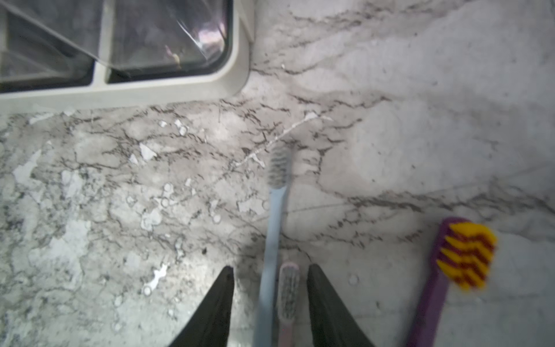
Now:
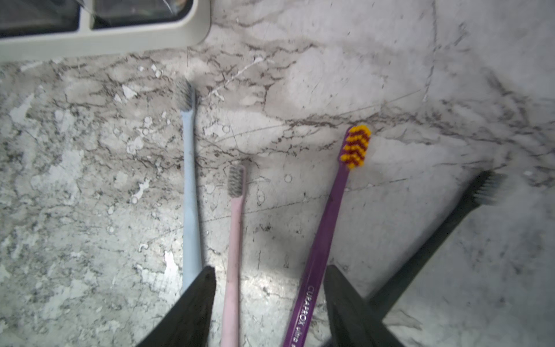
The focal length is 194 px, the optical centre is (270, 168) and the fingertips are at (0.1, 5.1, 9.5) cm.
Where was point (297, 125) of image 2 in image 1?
[365, 205]
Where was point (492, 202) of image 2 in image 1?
out of view
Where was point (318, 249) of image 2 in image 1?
out of view
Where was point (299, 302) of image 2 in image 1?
out of view
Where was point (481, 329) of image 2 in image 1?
out of view
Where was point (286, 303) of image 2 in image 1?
out of view
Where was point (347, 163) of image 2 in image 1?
[457, 282]
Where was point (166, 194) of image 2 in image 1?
[188, 287]
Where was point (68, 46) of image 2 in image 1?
[80, 101]
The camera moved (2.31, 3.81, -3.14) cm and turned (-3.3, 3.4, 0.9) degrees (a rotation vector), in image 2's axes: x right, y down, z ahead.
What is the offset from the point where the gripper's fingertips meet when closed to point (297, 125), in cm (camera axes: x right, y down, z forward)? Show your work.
In image 1: (365, 205)
Lens distortion: small
Without the rotation = (365, 205) rotated by (3.3, -3.4, -0.9) degrees = (351, 191)
Shift in y = 191 - 125 = 66 px
Pixels from centre = 191 - 168 = 23 px
Depth = (focal length * move down - pixels from centre * move ahead) / shift = (194 * 3.81 - 23 * (-3.14)) / 66 = (739.14 - (-72.22)) / 66 = 811.36 / 66 = 12.3 cm
Right of the camera = (x - centre x) * depth / focal length = (297 - 270) * 12.3 / 194 = 1.7 cm
Down from the camera = (y - centre y) * depth / focal length = (125 - 168) * 12.3 / 194 = -2.7 cm
Offset = (right, down, depth) - fingertips = (1.7, -2.7, 12.3) - (0.1, 5.1, 9.5) = (1.6, -7.8, 2.8) cm
Between the fingers? no
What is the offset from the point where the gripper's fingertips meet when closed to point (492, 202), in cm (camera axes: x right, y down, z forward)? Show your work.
In image 1: out of view, so can't triangulate
Depth ~ 10.9 cm
Right of the camera = (x - centre x) * depth / focal length = (492 - 270) * 10.9 / 194 = 12.5 cm
Down from the camera = (y - centre y) * depth / focal length = (202 - 168) * 10.9 / 194 = 1.9 cm
Offset = (right, down, depth) - fingertips = (12.5, 1.9, 10.9) - (0.1, 5.1, 9.5) = (12.4, -3.2, 1.4) cm
Between the fingers? no
